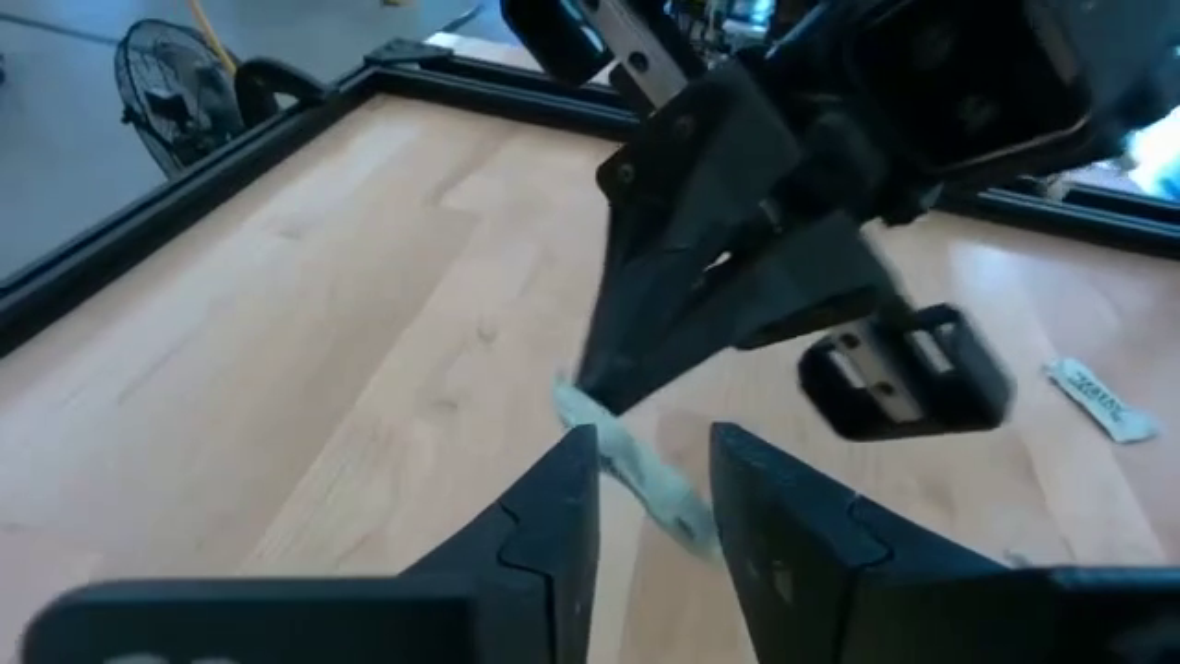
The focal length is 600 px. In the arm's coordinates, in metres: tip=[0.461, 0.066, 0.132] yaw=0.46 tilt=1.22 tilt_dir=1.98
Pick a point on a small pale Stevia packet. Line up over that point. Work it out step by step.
Small pale Stevia packet: pixel (1129, 425)
Where the gripper would land: below the image
Error right in the image ≈ 0.305 m
Error up in the image ≈ 0.149 m
Image right, in the arm's axes = (cos(yaw), sin(yaw)) = (cos(0.46), sin(0.46)) = (0.896, 0.444)
Image up, in the arm's axes = (-sin(yaw), cos(yaw)) = (-0.444, 0.896)
Move = error right × image right + error up × image up = 0.305 × (0.896, 0.444) + 0.149 × (-0.444, 0.896) = (0.207, 0.269) m
Target = tip + move = (0.461, 0.066) + (0.207, 0.269) = (0.668, 0.335) m
Length of the move = √(0.207² + 0.269²) = 0.339 m
Lined up before moving (within 0.02 m)? 0.339 ≥ 0.02, so no
